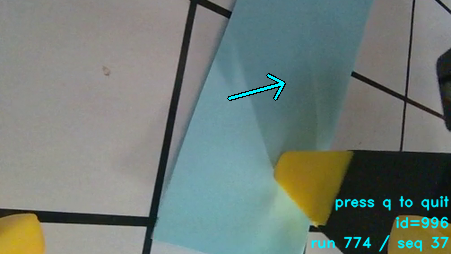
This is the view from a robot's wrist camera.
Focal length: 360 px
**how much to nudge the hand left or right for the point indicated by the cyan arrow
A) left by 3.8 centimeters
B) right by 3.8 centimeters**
B)

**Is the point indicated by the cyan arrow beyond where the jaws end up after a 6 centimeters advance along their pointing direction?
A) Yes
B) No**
A)

